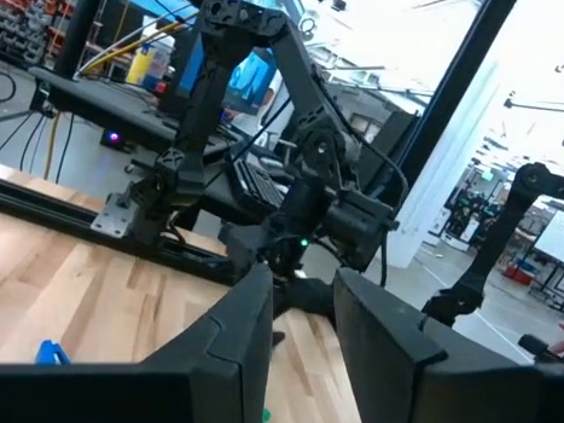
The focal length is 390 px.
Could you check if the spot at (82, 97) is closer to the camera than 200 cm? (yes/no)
yes
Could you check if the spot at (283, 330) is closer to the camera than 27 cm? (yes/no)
no
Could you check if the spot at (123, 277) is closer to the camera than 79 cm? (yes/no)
yes
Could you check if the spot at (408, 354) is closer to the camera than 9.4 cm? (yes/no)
yes
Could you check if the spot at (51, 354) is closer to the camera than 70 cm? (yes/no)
yes
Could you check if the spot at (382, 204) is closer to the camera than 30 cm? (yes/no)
no
